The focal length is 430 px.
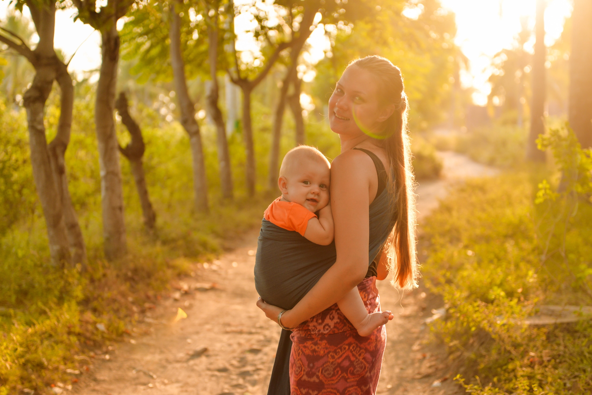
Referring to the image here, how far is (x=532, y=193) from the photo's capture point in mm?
9086

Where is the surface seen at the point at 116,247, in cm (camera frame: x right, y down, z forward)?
(-247, 69, 588)

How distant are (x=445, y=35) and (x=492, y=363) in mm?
10743

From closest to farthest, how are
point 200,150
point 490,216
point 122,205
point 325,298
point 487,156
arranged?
point 325,298 → point 122,205 → point 490,216 → point 200,150 → point 487,156

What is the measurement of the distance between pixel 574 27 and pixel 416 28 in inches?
174

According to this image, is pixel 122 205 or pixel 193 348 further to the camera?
pixel 122 205

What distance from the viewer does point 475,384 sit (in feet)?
10.9

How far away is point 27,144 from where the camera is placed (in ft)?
24.2

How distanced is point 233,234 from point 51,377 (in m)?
5.78

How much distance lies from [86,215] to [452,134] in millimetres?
31420

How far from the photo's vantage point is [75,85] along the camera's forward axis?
308 inches

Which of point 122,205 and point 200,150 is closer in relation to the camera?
point 122,205

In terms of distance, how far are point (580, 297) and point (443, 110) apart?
61219 millimetres

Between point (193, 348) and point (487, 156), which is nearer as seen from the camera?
point (193, 348)

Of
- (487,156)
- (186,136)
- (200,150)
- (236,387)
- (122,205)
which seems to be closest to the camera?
(236,387)

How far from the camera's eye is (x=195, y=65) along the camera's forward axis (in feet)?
39.0

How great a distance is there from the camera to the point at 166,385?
3.74 m

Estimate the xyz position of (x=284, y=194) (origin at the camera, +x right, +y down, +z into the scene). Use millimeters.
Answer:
(-47, -11, 1802)

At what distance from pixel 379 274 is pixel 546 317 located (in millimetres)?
2340

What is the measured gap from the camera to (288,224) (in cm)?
171

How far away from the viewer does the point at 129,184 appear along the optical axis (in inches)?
405

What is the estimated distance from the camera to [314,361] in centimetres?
181

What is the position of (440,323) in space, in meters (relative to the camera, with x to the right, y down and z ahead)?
(1.41, 1.23, 4.14)
